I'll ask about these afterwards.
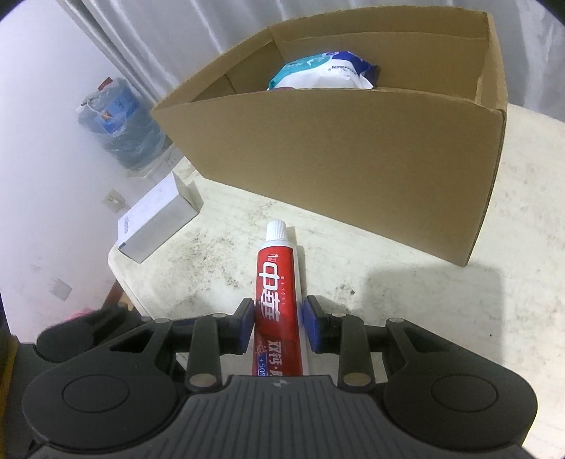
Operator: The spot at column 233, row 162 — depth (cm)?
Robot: 20.4 cm
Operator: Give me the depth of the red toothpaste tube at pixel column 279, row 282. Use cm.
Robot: 13.0 cm
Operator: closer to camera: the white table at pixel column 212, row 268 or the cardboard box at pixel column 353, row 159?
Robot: the cardboard box
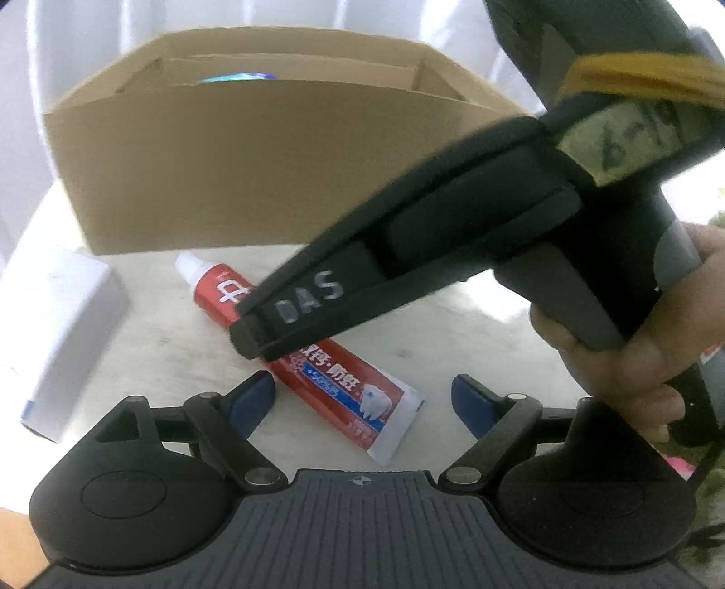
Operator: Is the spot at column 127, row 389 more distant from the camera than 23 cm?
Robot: no
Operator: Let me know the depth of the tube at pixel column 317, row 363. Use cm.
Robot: 15.7 cm
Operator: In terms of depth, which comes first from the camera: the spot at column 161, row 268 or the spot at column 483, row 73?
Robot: the spot at column 161, row 268
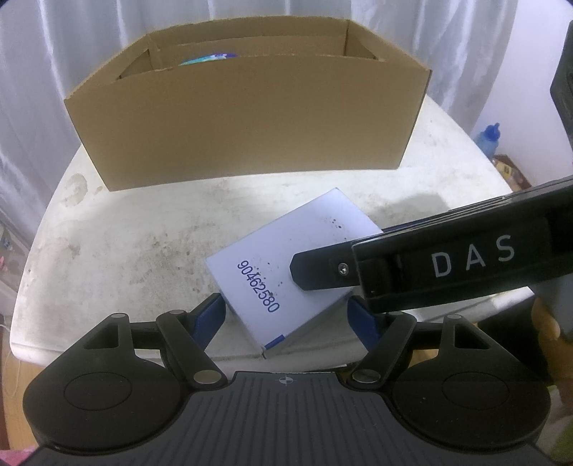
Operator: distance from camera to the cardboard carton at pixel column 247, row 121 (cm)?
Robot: 20.7 cm
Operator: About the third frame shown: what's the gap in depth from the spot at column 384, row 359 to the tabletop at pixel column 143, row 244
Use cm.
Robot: 13.6 cm
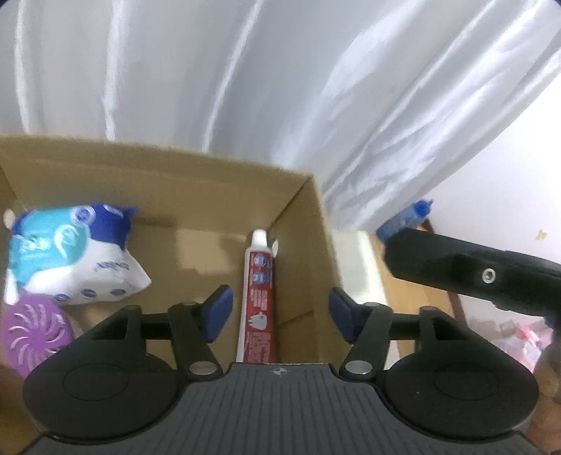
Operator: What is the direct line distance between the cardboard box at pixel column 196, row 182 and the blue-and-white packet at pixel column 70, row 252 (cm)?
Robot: 11.0 cm
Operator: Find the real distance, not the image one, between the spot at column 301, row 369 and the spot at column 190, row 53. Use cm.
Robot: 35.0 cm
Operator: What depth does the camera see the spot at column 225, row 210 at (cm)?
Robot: 22.2 cm
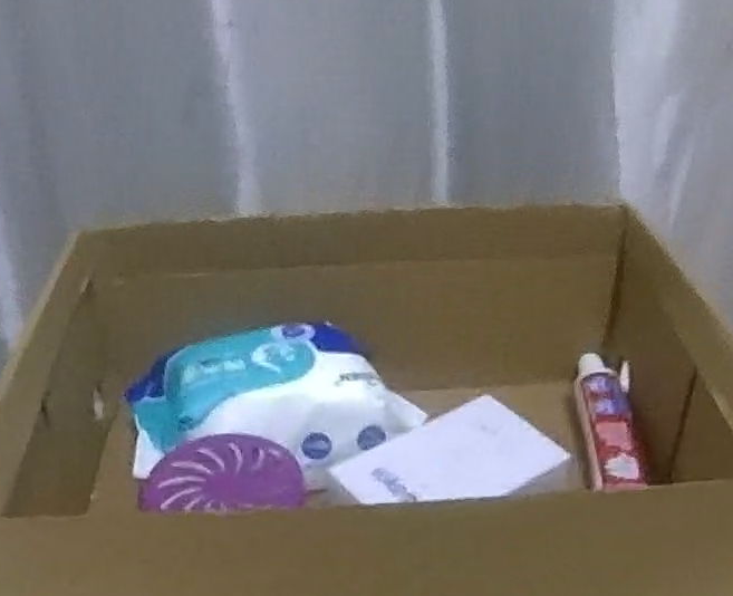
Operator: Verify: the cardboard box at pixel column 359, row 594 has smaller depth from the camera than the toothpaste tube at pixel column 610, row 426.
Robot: yes
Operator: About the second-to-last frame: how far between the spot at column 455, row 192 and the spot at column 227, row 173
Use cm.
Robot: 133.9 cm
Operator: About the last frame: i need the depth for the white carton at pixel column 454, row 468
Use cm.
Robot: 32.8 cm
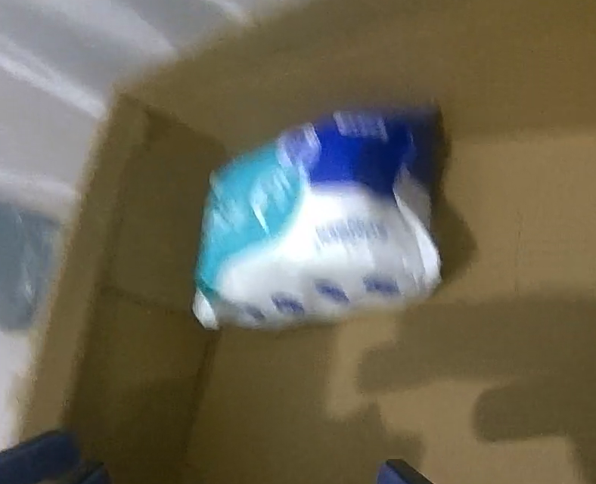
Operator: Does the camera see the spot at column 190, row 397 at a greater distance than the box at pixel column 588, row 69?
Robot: yes
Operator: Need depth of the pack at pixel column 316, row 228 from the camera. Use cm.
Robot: 20.9 cm
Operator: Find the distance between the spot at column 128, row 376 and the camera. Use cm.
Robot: 27.4 cm
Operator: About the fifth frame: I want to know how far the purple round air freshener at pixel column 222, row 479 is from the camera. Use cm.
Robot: 32.5 cm
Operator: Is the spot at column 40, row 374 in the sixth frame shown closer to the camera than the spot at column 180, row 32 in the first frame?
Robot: yes
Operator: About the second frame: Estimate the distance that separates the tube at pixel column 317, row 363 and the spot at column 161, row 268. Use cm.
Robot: 11.7 cm
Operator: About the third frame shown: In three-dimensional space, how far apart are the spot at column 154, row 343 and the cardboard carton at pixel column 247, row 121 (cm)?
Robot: 18.3 cm
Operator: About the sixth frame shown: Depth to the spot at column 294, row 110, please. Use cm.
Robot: 24.9 cm
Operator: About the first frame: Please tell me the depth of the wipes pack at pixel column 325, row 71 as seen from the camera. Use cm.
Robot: 21.5 cm
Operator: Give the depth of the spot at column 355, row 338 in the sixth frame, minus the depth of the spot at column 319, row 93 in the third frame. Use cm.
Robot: 5.5 cm
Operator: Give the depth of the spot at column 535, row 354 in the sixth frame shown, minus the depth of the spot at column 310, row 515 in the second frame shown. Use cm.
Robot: 14.0 cm
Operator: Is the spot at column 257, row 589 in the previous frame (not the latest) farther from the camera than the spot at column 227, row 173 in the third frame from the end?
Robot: yes
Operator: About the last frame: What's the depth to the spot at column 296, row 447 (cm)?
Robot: 25.1 cm
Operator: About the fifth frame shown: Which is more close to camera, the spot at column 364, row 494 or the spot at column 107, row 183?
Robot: the spot at column 364, row 494
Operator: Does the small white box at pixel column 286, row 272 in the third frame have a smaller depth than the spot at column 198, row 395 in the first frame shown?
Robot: no
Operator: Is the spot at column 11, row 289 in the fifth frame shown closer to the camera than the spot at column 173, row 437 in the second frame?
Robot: no
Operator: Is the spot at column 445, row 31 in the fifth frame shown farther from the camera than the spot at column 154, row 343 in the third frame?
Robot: yes
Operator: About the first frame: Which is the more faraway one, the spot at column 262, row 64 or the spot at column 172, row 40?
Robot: the spot at column 172, row 40
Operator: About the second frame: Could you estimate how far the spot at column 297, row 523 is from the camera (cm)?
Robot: 4.8 cm
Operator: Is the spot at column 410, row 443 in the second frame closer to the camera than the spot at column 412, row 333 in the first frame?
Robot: no
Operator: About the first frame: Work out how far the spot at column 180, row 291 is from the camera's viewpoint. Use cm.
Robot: 21.4 cm
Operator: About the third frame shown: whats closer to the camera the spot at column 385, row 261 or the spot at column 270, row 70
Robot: the spot at column 385, row 261
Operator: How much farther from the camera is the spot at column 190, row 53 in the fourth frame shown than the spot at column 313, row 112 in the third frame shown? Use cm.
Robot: 5.3 cm
